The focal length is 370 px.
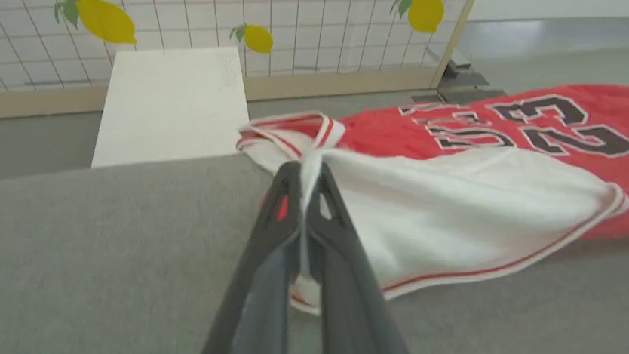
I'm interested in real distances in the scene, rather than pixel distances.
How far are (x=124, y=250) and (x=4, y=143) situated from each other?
26.91 inches

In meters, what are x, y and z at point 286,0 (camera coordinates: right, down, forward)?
(-0.051, -0.316, 0.629)

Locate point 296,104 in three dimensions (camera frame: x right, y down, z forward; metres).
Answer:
(-0.043, -0.165, 0.818)

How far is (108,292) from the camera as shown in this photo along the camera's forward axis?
0.177 m

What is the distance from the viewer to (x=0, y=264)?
181mm

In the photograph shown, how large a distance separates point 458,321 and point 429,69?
762mm

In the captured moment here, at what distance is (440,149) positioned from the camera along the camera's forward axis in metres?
0.275

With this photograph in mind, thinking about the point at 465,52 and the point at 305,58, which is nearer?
the point at 305,58

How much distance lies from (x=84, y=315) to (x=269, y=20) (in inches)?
23.70

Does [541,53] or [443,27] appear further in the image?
[541,53]

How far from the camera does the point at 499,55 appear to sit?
1045 millimetres

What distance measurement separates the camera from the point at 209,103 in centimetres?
57.8

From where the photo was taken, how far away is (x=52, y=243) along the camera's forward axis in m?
0.191

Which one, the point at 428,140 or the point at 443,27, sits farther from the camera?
the point at 443,27

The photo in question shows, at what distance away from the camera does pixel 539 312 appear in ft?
0.632

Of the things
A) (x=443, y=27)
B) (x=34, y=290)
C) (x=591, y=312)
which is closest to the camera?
(x=34, y=290)

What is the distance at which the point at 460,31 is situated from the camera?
0.779m

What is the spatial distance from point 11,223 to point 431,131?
287mm

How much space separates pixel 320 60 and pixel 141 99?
36.7 centimetres

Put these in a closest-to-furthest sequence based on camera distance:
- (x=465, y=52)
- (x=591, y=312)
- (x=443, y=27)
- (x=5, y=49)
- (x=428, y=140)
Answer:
1. (x=591, y=312)
2. (x=428, y=140)
3. (x=5, y=49)
4. (x=443, y=27)
5. (x=465, y=52)

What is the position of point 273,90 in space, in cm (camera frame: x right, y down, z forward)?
(-9.1, -19.0, 78.9)

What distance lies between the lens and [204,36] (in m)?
0.645

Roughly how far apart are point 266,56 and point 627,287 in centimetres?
64.6
